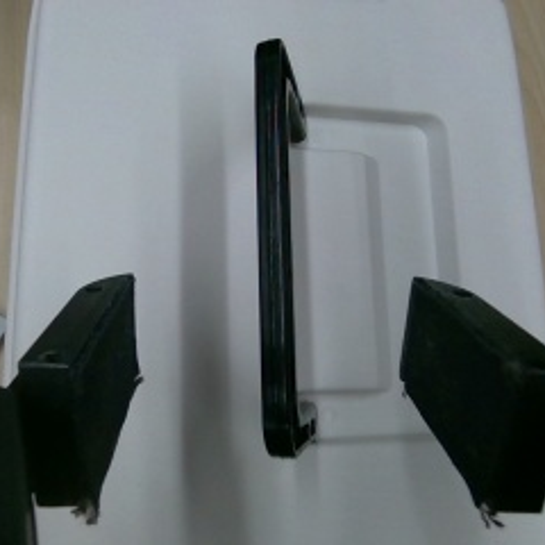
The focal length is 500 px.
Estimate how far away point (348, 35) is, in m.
0.174
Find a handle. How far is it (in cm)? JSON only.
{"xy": [271, 228], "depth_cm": 12.1}
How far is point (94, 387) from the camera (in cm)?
7.4
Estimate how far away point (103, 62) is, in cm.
15.8
